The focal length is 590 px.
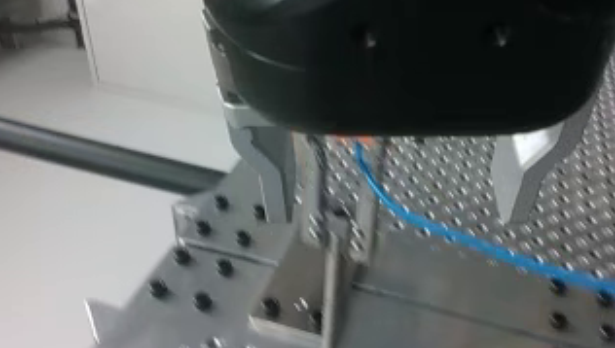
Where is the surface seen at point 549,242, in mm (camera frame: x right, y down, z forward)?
(178, 50, 424)

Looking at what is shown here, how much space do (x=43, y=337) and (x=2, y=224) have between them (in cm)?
38.3

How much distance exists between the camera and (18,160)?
1692 mm

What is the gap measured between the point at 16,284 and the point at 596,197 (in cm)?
125.1

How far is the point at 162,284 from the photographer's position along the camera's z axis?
14.77 inches

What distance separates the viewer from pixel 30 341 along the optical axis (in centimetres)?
123.0

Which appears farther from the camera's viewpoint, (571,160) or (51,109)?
(51,109)

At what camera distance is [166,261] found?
39.7cm

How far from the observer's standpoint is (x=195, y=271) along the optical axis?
1.282 feet

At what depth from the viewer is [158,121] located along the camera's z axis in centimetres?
186.4

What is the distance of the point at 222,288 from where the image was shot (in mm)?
379

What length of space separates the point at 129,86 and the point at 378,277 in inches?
67.64

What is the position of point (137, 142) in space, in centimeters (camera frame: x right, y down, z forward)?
(-49.5, -9.1, 177.1)

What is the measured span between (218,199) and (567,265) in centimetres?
25.6

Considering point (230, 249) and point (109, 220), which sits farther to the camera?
point (109, 220)

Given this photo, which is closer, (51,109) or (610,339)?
(610,339)

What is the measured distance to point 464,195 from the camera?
0.465 meters

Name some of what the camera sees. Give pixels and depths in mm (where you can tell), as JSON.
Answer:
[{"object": "clip", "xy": [337, 220]}, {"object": "post", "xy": [331, 312], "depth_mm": 279}]
